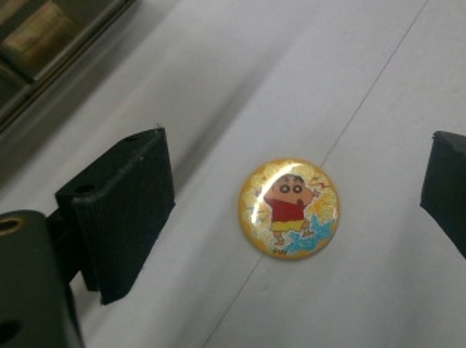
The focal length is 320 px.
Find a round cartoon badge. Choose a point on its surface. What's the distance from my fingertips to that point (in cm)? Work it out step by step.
Where the fingertips would meet: pixel (291, 164), depth ≈ 10.8 cm
Round cartoon badge: pixel (289, 197), depth ≈ 14.1 cm
Forward = object depth - fingertip depth = 14.1 - 10.8 = 3.3 cm
Right of the fingertips ≈ 0.1 cm
Down from the fingertips ≈ 1.3 cm
Straight-line distance = √(forward² + right² + down²) = √(3.3² + 0.1² + 1.3²) = 3.5 cm
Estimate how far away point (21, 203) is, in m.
0.14
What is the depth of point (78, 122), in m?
0.16
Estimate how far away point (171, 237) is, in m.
0.14
